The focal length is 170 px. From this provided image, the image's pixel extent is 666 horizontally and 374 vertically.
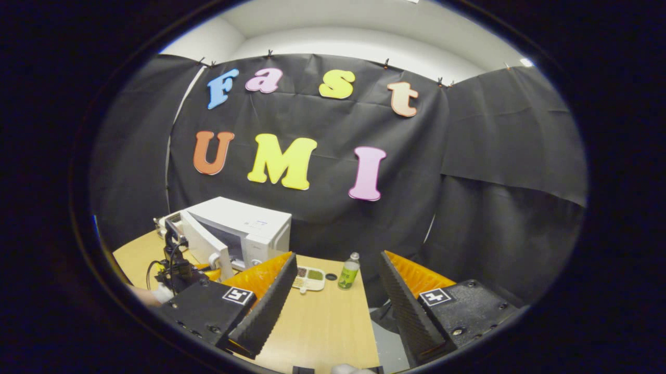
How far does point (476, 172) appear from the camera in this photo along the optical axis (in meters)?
0.561

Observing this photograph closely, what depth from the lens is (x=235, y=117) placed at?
77.8cm

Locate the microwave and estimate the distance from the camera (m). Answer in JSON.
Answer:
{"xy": [250, 223], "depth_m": 0.550}

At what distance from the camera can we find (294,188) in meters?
0.873

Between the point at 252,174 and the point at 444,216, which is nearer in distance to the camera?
the point at 444,216

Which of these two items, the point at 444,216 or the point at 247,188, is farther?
the point at 247,188

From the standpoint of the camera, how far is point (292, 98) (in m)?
0.788

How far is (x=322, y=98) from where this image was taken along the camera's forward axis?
2.590 ft

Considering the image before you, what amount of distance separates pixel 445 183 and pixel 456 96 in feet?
2.129

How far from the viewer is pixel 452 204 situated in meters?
0.713

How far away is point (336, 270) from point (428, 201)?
65.3 cm

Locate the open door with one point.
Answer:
(200, 244)

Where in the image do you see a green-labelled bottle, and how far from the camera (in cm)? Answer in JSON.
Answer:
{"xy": [349, 271], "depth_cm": 54.1}

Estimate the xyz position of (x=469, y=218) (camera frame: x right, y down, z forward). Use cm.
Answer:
(62.3, 14.6, 58.0)

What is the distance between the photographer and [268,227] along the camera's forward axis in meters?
0.559

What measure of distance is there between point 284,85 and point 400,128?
73.2 centimetres

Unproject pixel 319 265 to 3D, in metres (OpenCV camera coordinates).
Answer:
(-0.078, 0.407, 0.734)

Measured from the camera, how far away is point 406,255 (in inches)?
35.37

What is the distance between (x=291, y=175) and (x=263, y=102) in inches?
21.29
